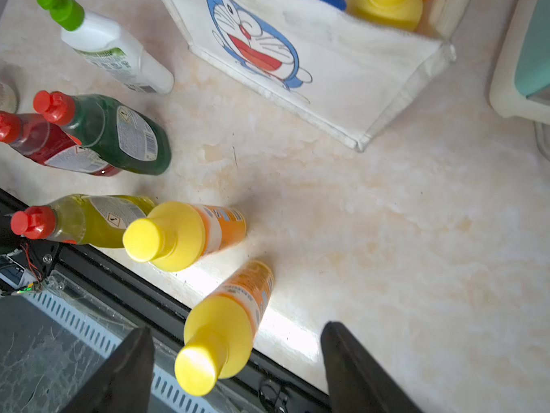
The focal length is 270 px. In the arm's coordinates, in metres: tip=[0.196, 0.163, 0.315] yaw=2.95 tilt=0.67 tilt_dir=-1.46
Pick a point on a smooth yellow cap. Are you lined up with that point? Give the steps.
Smooth yellow cap: pixel (144, 235)
Where the gripper would land if it went straight down: (288, 262)
Gap right in the picture ~ -0.082 m
Gap up in the picture ~ 0.034 m
Picture right, in the arm's axes = (cos(yaw), sin(yaw)) = (cos(2.95), sin(2.95)) = (-0.982, 0.190)
Picture up, in the arm's axes = (-sin(yaw), cos(yaw)) = (-0.190, -0.982)
Move = gap right * picture right + gap up * picture up = -0.082 * (-0.982, 0.190) + 0.034 * (-0.190, -0.982) = (0.074, -0.049) m
New position = tip + move = (0.196, 0.163) + (0.074, -0.049) = (0.270, 0.114) m
Length of the move = sqrt(0.074**2 + (-0.049)**2) = 0.089 m
Lined up (within 0.02 m)? 0.089 >= 0.02, so no
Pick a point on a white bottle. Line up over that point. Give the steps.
White bottle: pixel (92, 34)
Where the gripper would land if it went straight down: (288, 262)
Gap right in the picture ~ -0.210 m
Gap up in the picture ~ 0.248 m
Picture right, in the arm's axes = (cos(yaw), sin(yaw)) = (cos(2.95), sin(2.95)) = (-0.982, 0.190)
Picture up, in the arm's axes = (-sin(yaw), cos(yaw)) = (-0.190, -0.982)
Move = gap right * picture right + gap up * picture up = -0.210 * (-0.982, 0.190) + 0.248 * (-0.190, -0.982) = (0.159, -0.283) m
New position = tip + move = (0.196, 0.163) + (0.159, -0.283) = (0.355, -0.120) m
Length of the move = sqrt(0.159**2 + (-0.283)**2) = 0.325 m
Lined up before moving (within 0.02 m)? 0.325 >= 0.02, so no
